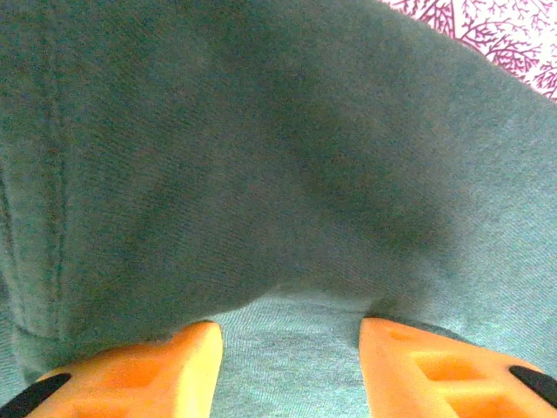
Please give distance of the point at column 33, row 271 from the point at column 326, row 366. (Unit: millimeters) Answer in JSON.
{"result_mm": 77}
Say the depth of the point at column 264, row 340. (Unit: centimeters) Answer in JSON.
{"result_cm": 9.2}
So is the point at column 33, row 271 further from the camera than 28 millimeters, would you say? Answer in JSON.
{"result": true}
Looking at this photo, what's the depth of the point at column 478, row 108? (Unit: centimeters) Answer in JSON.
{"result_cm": 7.4}
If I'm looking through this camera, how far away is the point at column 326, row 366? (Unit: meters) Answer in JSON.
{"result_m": 0.097}
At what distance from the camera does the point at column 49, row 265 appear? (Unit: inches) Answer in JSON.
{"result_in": 2.7}
